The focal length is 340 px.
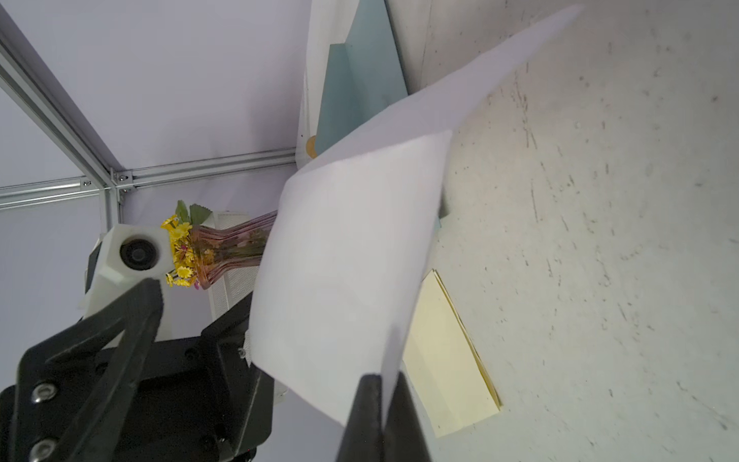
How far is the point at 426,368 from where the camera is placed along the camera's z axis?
13.90 inches

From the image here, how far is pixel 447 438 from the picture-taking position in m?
0.34

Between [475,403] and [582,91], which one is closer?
[582,91]

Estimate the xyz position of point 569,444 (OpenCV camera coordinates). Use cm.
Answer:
(11.1, 10.9, 19.7)

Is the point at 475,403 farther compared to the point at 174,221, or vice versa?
the point at 174,221

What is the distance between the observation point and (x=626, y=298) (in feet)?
0.48

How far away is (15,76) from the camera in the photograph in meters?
0.44

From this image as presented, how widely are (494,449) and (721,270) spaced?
8.36 inches

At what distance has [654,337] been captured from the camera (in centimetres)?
13.9

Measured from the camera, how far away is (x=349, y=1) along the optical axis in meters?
0.34

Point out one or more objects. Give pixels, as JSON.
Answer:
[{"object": "sheet", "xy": [351, 242]}]

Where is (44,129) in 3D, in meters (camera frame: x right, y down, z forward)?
(-0.497, -0.147, 0.526)

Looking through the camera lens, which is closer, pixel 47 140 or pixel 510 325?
pixel 510 325

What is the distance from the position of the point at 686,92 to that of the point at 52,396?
25.4cm

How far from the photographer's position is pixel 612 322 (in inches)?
6.09

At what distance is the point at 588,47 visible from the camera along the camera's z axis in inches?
5.24

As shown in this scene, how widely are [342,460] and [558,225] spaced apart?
0.485 ft

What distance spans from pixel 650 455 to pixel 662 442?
0.034 feet
